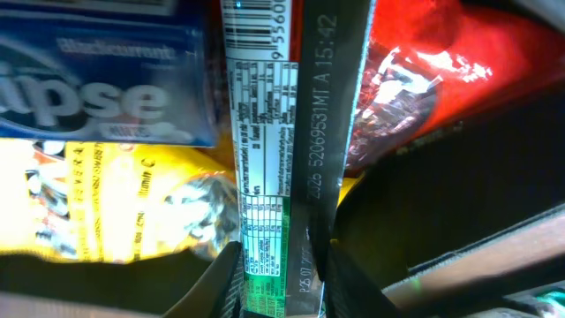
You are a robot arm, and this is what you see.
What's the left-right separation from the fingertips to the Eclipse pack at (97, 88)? Left 39 mm.
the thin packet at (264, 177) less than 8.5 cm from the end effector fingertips Yes.
